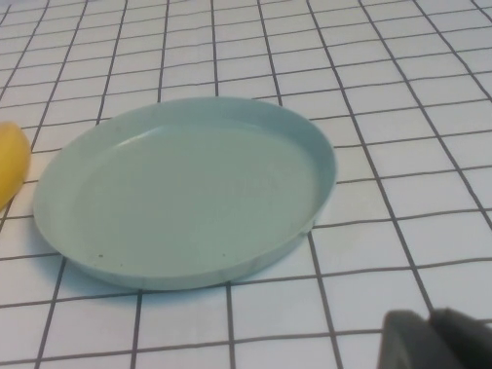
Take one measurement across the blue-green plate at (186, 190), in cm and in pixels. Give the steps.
Physical size ≈ 19.1 cm
Edge pixels: (35, 217), (336, 171)
Apparent size = sqrt((336 - 35)^2 + (217 - 171)^2) = 304 px
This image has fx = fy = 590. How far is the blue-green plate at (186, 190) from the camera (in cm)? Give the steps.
Depth = focal length * physical size / apparent size = 590 * 19.1 / 304 = 37.1 cm
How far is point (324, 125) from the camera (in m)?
0.45
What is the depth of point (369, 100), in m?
0.46
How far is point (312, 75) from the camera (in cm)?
50.8
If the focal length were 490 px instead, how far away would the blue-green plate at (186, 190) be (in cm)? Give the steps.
Depth = focal length * physical size / apparent size = 490 * 19.1 / 304 = 30.8 cm
